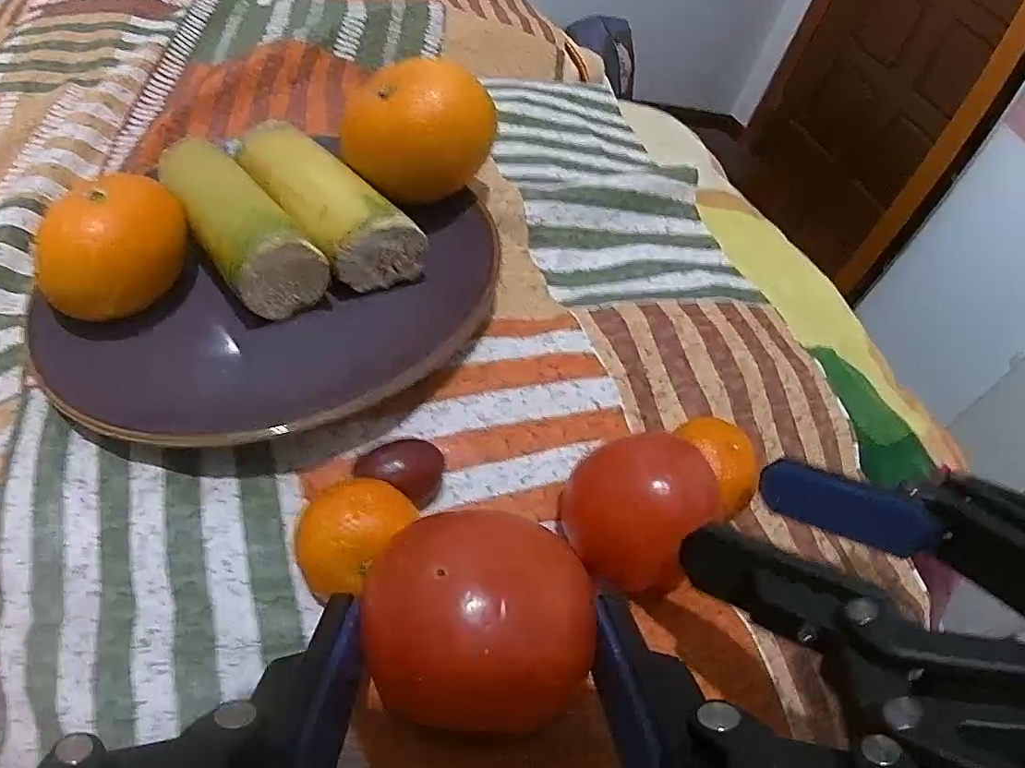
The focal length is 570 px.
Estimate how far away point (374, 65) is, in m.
0.343
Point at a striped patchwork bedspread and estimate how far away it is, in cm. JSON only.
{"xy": [54, 585], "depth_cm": 12.8}
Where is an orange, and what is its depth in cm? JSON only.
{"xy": [419, 127], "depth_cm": 19.0}
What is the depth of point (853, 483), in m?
0.139
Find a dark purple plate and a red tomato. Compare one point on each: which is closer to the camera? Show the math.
Dark purple plate: at (188, 373), depth ≈ 17.5 cm
Red tomato: at (476, 606), depth ≈ 9.7 cm
Depths: 9.7 < 17.5
Answer: red tomato
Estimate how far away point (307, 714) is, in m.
0.077
